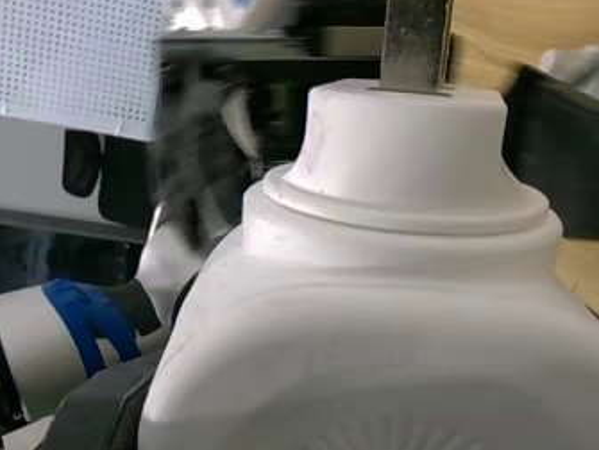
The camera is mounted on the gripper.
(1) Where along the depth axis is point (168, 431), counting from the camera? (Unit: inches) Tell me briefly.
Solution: Point (168, 431) sits 2.7 inches from the camera.
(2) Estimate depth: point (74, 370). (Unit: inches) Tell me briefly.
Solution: In camera coordinates, point (74, 370) has a depth of 12.6 inches.
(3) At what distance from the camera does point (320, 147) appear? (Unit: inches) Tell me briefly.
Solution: The z-distance from the camera to point (320, 147) is 3.0 inches.
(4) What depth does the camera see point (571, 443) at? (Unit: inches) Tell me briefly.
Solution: The estimated depth of point (571, 443) from the camera is 2.7 inches.
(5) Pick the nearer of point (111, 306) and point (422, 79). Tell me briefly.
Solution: Depth-wise, of point (111, 306) and point (422, 79), the nearer is point (422, 79).
